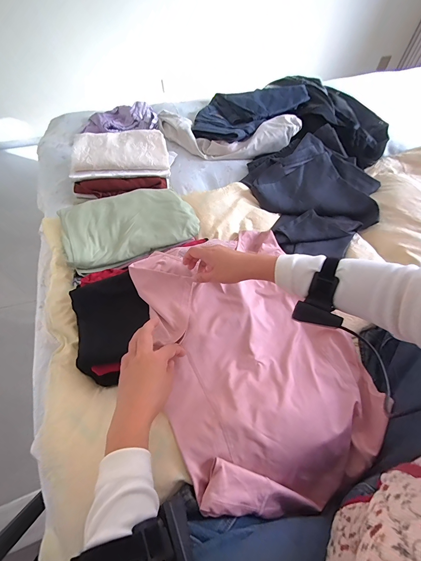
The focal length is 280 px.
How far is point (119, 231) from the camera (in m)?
0.63
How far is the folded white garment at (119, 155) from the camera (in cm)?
75.9
